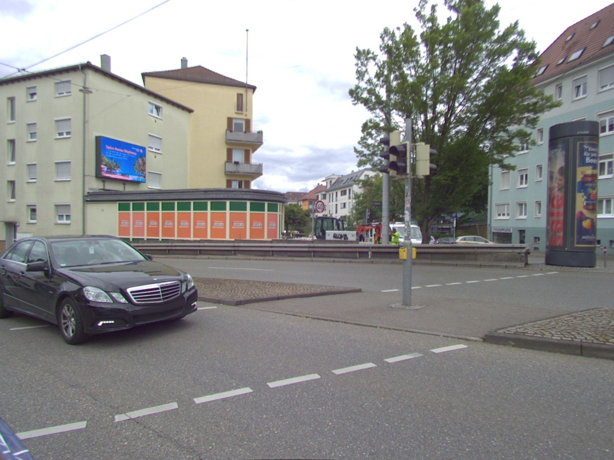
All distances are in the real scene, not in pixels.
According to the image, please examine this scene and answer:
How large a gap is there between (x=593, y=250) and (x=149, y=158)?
2884cm

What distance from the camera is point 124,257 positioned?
6970 millimetres

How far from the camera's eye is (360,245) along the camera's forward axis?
16.2 metres

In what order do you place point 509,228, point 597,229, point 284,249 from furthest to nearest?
point 509,228, point 284,249, point 597,229

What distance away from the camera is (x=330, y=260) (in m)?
16.4

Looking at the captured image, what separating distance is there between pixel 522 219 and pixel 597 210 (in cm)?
2687

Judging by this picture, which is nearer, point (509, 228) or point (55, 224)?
point (55, 224)

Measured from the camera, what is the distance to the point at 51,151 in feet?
86.6

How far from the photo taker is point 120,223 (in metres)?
24.2

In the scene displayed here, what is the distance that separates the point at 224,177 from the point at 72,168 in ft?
43.6

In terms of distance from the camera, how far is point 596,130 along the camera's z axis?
12901 mm

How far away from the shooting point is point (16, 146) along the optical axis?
27.7 meters

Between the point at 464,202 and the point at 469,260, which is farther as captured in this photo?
the point at 464,202

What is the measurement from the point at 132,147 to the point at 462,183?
23435 millimetres

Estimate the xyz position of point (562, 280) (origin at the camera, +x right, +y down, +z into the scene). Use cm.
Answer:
(687, 131, 1059)

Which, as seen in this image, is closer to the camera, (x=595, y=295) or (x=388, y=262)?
(x=595, y=295)

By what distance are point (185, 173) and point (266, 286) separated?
28.5 m

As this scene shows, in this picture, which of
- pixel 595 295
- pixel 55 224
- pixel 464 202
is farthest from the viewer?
pixel 55 224

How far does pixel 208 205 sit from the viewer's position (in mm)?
21825

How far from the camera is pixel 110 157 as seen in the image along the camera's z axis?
26288 millimetres

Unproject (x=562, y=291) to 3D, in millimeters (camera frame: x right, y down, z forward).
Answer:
(5769, 1353, 8874)

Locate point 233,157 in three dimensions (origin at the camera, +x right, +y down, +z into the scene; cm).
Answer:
(-709, -681, 3683)

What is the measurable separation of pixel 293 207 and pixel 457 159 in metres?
27.7
